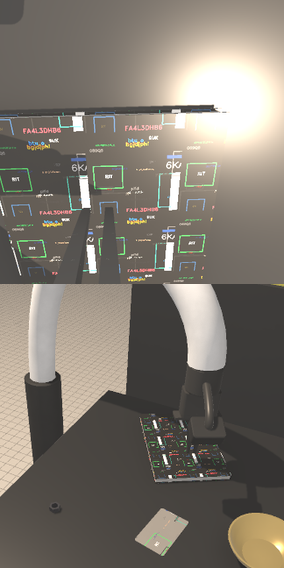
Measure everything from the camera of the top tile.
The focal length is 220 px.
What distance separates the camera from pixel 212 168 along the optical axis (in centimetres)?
14.4

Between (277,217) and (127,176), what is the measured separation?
0.13 metres

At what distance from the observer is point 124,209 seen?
0.15 meters

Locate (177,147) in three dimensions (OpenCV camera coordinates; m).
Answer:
(0.021, 0.003, 0.136)

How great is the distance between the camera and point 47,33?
11.4 centimetres

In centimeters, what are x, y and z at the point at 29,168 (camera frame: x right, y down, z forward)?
(-7.1, 1.7, 13.0)

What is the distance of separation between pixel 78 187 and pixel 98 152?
2.9 centimetres

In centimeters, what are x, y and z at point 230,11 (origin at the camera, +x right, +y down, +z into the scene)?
(4.7, -7.1, 12.1)

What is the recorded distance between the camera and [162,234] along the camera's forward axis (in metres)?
0.16

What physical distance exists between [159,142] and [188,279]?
0.13 meters

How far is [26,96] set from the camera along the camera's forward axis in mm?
125

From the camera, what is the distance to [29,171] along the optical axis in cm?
13.1

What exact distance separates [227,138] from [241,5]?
0.252 feet

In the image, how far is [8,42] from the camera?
0.11 metres

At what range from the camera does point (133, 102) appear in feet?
0.44

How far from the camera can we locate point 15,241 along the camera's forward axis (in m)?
0.15
